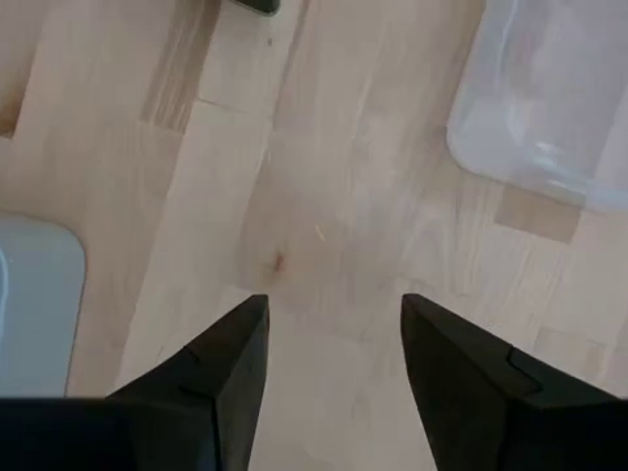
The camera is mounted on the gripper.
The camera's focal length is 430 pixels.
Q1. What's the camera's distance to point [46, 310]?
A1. About 19.9 cm.

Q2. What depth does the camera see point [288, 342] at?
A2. About 24.8 cm.

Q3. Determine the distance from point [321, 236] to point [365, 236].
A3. About 2.6 cm.

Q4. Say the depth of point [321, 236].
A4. About 24.6 cm.

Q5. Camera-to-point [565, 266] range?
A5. About 25.6 cm.

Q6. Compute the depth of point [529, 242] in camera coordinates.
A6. About 25.4 cm.

